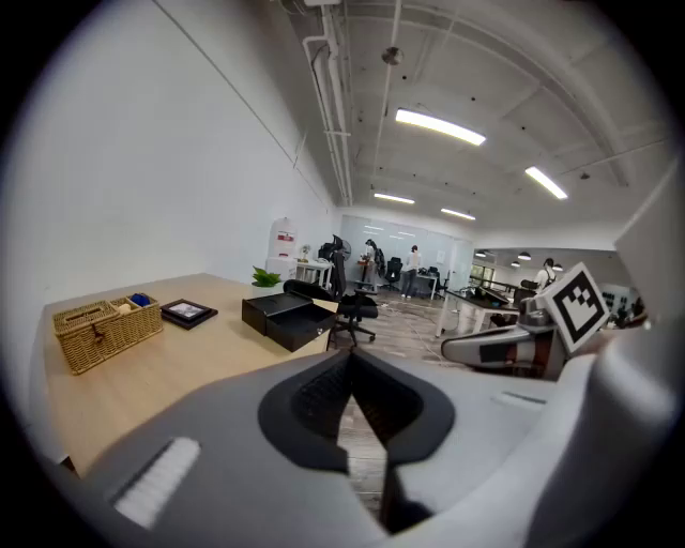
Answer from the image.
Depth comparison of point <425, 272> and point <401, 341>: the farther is point <425, 272>.
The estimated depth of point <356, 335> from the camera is 204 cm.
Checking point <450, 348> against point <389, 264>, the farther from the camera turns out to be point <389, 264>.
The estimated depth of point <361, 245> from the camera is 487 cm.
